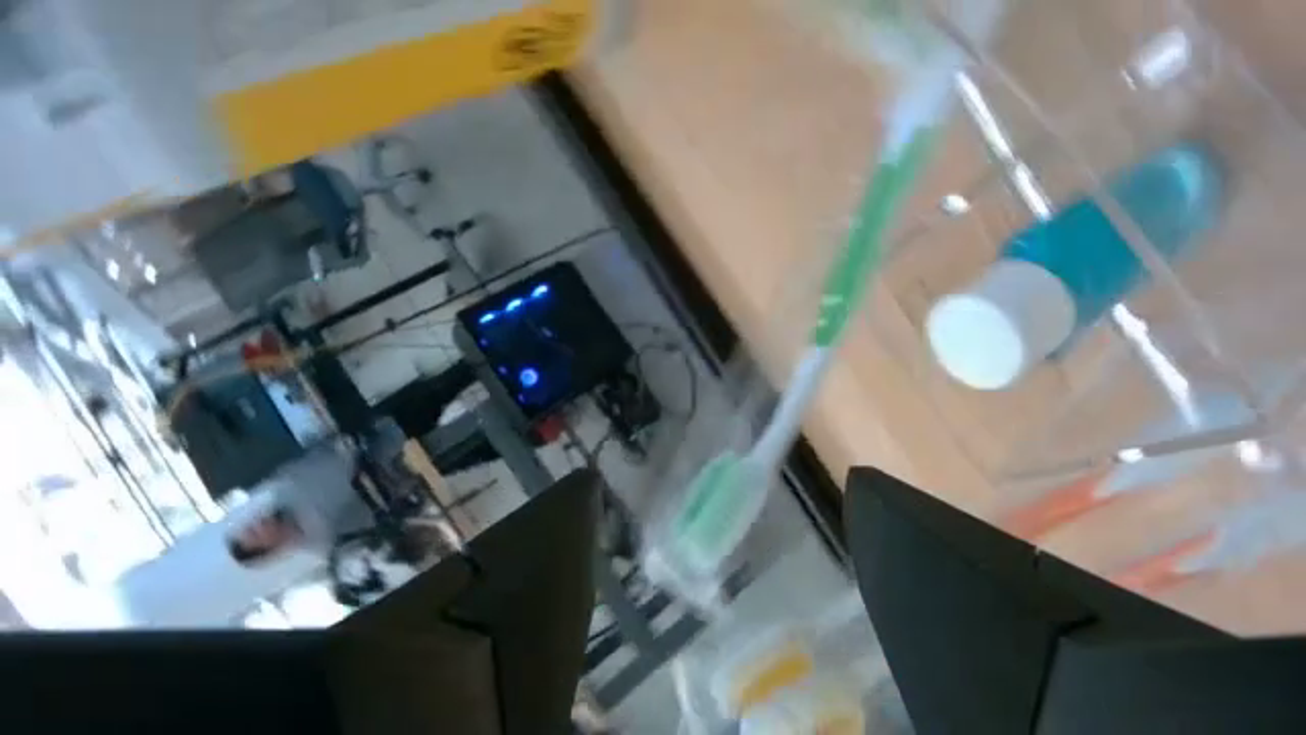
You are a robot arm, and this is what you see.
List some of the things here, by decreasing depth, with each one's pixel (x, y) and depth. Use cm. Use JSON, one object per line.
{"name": "black office chair", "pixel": [315, 229], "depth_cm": 321.4}
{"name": "clear plastic container", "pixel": [1178, 407], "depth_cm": 20.3}
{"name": "blue bottle", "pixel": [1058, 276], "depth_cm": 13.3}

